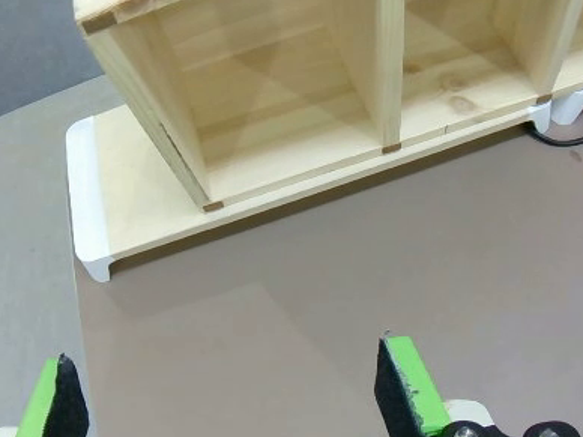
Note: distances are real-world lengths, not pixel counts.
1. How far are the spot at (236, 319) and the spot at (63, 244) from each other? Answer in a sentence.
The distance of the spot at (236, 319) from the spot at (63, 244) is about 65.7 centimeters.
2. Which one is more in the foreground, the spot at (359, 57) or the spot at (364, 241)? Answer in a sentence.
Measured from the camera, the closer of the spot at (359, 57) and the spot at (364, 241) is the spot at (359, 57).
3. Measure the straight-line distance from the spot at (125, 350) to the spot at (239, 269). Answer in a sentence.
A string stretched from the spot at (125, 350) to the spot at (239, 269) would measure 15.4 centimeters.
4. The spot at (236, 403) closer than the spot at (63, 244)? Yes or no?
Yes
